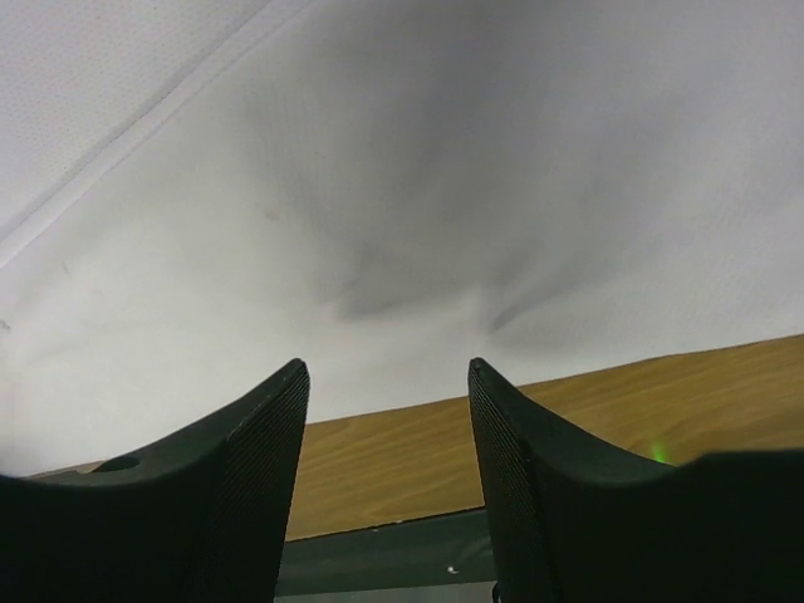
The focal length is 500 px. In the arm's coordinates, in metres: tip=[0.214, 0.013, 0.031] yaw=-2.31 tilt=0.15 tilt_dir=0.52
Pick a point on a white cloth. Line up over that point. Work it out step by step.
White cloth: pixel (383, 191)
Going straight down, the gripper lands at: (395, 318)
Error right in the picture ≈ -0.002 m
Error up in the picture ≈ 0.051 m
Picture right, in the arm's axes = (cos(yaw), sin(yaw)) = (cos(-2.31), sin(-2.31)) = (-0.674, -0.739)
Picture up, in the arm's axes = (-sin(yaw), cos(yaw)) = (0.739, -0.674)
Move = error right × picture right + error up × picture up = -0.002 × (-0.674, -0.739) + 0.051 × (0.739, -0.674) = (0.039, -0.033) m
New position = tip + move = (0.214, 0.013) + (0.039, -0.033) = (0.253, -0.020) m
Distance to move = √(0.039² + (-0.033)²) = 0.051 m
Lined up before the move (within 0.02 m)? 0.051 ≥ 0.02, so no
